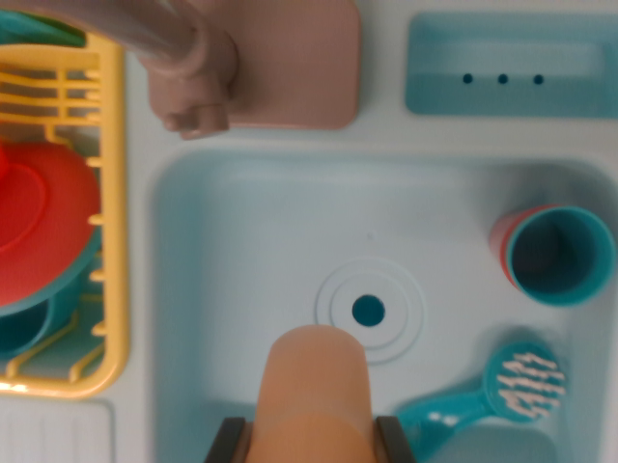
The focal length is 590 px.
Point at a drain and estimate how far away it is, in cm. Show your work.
Position in the image: (368, 311)
Endpoints: (356, 299), (380, 322)
Span in the image = sqrt((380 - 356)^2 + (322 - 299)^2) = 33 px
Physical span ≈ 1.8 cm
Depth = focal length * physical span / span in the image = 590 * 1.8 / 33 = 32.2 cm
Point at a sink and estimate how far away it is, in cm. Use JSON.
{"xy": [232, 241], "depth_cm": 32.2}
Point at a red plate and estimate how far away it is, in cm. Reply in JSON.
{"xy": [43, 227], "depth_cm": 27.7}
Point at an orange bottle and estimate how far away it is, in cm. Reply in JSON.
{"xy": [317, 386], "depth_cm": 13.1}
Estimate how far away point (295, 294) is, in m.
0.32
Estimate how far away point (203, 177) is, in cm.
30.0
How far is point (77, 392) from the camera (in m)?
0.27
